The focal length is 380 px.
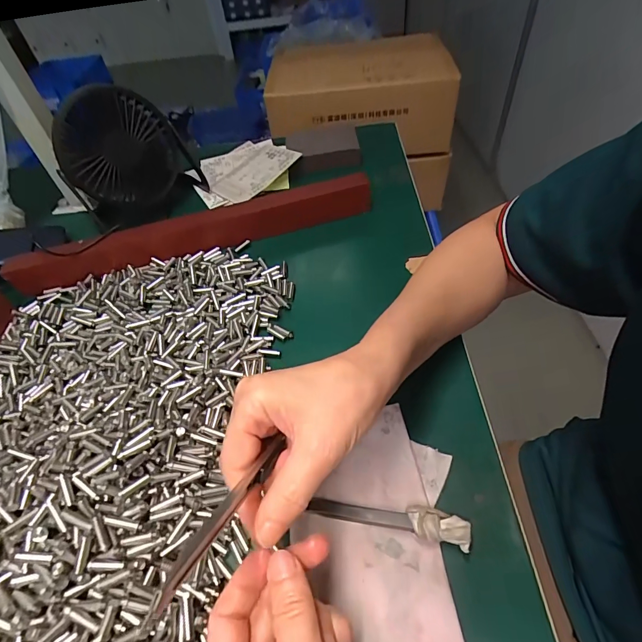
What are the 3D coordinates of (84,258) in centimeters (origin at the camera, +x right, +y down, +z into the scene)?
(-25.2, -6.7, 40.2)

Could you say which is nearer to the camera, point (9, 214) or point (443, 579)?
point (443, 579)

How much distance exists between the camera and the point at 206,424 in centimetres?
28.2

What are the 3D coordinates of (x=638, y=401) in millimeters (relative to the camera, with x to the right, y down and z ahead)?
(192, 49, 229)

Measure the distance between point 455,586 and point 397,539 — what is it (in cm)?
3.8

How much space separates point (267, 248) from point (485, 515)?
12.67 inches

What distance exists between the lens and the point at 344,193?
0.41m

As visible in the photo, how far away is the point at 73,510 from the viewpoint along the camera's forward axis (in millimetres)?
221

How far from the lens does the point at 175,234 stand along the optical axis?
406 millimetres

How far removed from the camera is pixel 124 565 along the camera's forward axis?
0.709ft

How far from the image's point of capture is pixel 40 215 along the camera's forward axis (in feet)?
1.63

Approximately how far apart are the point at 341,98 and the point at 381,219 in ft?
1.53

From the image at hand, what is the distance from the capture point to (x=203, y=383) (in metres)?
0.30

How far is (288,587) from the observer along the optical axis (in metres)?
0.17

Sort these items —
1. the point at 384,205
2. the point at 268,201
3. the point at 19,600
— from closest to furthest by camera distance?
the point at 19,600 → the point at 268,201 → the point at 384,205

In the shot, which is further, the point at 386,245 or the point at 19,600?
the point at 386,245

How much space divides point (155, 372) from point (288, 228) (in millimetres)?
214

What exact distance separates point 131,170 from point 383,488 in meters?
0.44

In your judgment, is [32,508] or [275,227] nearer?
[32,508]

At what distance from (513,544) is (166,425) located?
23.8 cm

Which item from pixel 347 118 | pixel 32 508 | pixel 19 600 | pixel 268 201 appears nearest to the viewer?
pixel 19 600

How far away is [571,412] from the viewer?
17.80 inches

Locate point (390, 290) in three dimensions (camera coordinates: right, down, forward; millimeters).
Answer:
(86, -38, 465)
